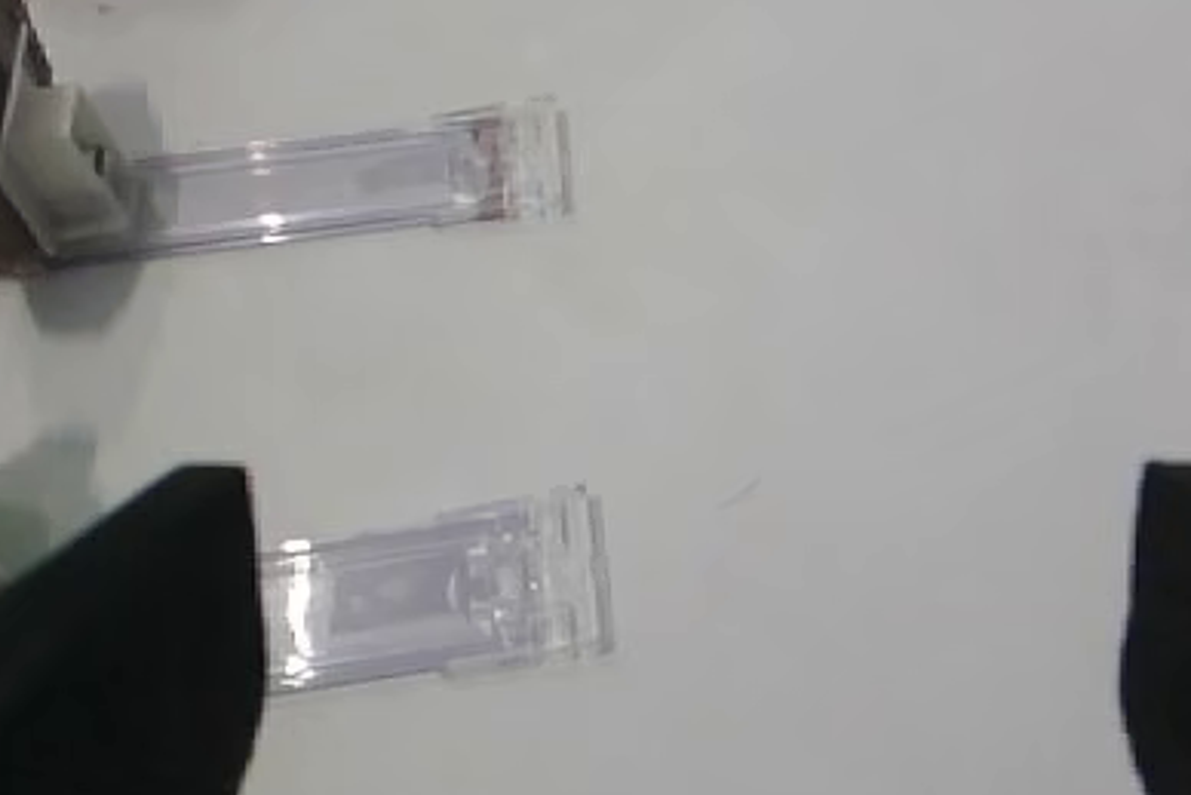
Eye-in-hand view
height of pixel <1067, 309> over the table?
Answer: Approximately 0 mm
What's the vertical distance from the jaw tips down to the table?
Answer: Approximately 207 mm
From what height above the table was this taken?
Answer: Approximately 320 mm
